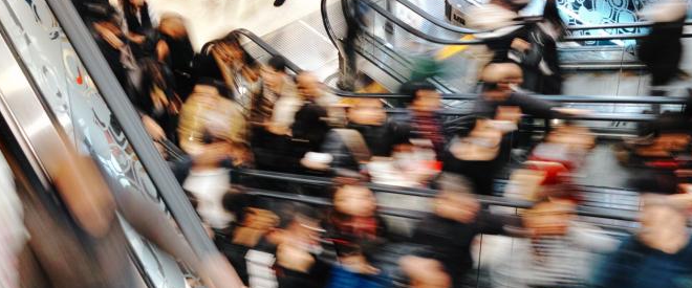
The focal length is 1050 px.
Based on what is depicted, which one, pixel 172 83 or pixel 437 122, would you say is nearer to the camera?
pixel 437 122

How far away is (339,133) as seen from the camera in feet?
20.0

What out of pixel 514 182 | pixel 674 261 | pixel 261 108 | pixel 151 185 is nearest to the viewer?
pixel 151 185

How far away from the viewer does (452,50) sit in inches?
322

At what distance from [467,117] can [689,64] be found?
181 cm

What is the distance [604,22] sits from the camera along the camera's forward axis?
11.8m

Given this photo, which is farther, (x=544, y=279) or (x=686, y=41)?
(x=686, y=41)

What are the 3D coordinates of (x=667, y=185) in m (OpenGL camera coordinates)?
(1.66, -0.21, -5.55)

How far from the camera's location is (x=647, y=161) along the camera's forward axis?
225 inches

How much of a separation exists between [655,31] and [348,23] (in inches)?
134

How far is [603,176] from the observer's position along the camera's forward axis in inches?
236

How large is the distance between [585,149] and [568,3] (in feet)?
21.3

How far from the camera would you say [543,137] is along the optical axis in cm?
610

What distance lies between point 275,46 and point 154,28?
2.09 meters

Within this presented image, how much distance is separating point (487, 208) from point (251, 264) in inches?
43.8

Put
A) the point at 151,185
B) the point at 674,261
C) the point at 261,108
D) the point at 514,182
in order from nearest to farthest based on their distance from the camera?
the point at 151,185, the point at 674,261, the point at 514,182, the point at 261,108

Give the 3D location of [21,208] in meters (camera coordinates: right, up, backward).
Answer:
(-1.11, -0.22, -3.53)

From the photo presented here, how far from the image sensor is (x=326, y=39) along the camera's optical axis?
1053cm

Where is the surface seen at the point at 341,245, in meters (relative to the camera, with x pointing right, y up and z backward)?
(-0.02, -0.49, -5.03)

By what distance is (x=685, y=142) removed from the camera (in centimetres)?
576

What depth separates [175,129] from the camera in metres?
7.12

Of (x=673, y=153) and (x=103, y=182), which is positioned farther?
(x=673, y=153)

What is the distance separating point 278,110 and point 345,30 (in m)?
3.16
